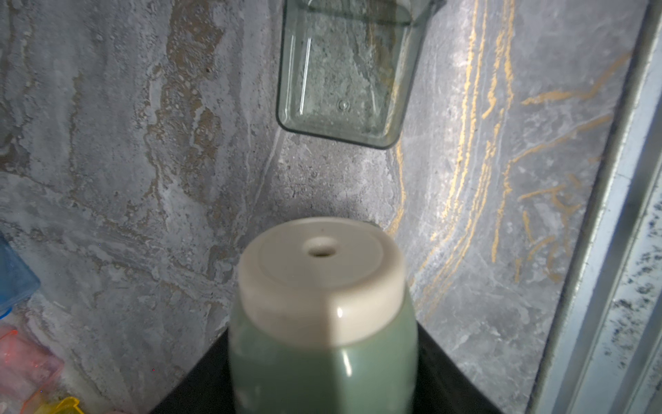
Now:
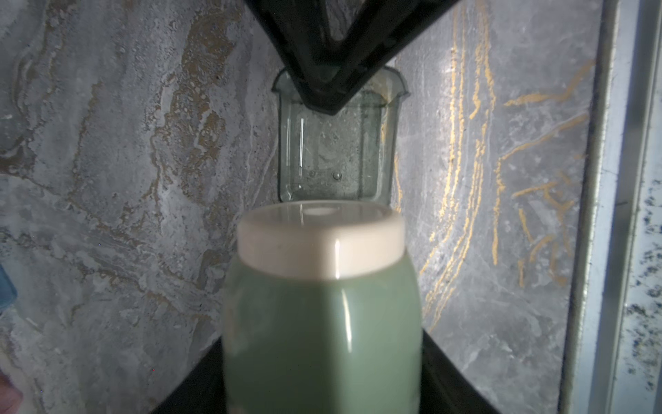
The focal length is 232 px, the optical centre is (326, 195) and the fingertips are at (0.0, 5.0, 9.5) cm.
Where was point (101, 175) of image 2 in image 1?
[99, 173]
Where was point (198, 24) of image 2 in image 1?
[180, 6]
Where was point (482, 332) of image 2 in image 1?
[474, 320]
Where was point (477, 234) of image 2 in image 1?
[478, 234]
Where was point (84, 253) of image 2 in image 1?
[96, 247]
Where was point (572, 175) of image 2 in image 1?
[583, 178]
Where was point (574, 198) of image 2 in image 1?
[581, 202]
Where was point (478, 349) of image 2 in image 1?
[469, 333]
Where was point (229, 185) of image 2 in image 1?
[230, 185]
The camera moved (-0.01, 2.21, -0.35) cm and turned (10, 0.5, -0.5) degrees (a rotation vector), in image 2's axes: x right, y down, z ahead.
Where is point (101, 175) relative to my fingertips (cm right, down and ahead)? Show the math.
Same point in image 1: (99, 173)
Lens distortion: small
With the camera's turn undone = (99, 173) rotated by (-10, -0.5, 0.5) degrees = (96, 212)
Disparity in y = 212 - 175 = 37 px
Pixels from centre = 212 - 195 = 17 px
Depth = (focal length * move down - pixels from centre * move ahead) / disparity = (232 * 2.21 - 17 * (-0.35)) / 37 = (512.72 - (-5.95)) / 37 = 518.67 / 37 = 14.0 cm
Right of the camera = (x - centre x) * depth / focal length = (101 - 326) * 14.0 / 232 = -13.6 cm
Down from the camera = (y - centre y) * depth / focal length = (175 - 195) * 14.0 / 232 = -1.2 cm
From the fingertips = (right, down, depth) - fingertips = (-13.6, -1.2, 14.0) - (0.0, 5.0, 9.5) = (-13.6, -6.2, 4.5) cm
Would the fingertips close on that exact spot? no
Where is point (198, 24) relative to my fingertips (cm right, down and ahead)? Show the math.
Same point in image 1: (180, 6)
Lens distortion: small
With the camera's turn undone = (180, 6) rotated by (-10, -0.5, 0.5) degrees = (195, 64)
Disparity in y = 64 - 24 = 40 px
Pixels from centre = 64 - 195 = -131 px
Depth = (focal length * move down - pixels from centre * move ahead) / disparity = (232 * 2.21 - (-131) * (-0.35)) / 40 = (512.72 - 45.85) / 40 = 466.87 / 40 = 11.7 cm
Right of the camera ~ -6.5 cm
Down from the camera ~ -8.1 cm
From the fingertips = (right, down, depth) - fingertips = (-6.5, -8.1, 11.7) - (0.0, 5.0, 9.5) = (-6.5, -13.1, 2.2) cm
Would the fingertips close on that exact spot? no
